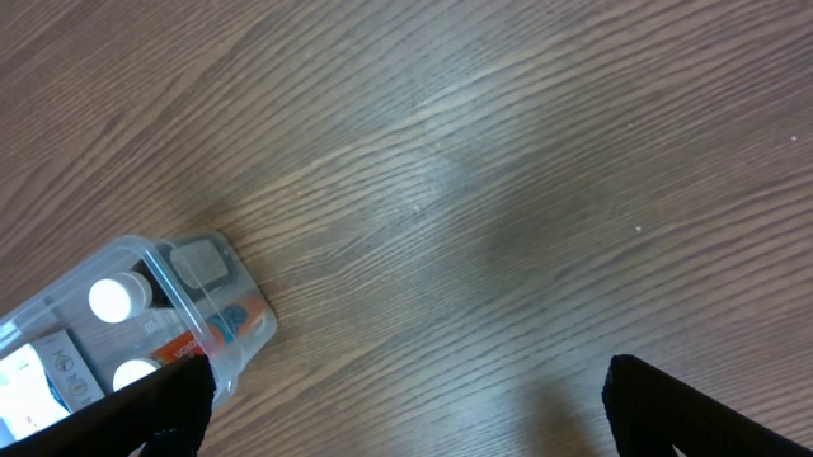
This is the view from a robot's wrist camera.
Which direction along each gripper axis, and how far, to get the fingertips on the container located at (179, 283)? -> 15.6 centimeters to the left, 8.3 centimeters down and 17.0 centimeters forward
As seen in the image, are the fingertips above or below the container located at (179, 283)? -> Below
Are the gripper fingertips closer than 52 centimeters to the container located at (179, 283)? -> Yes
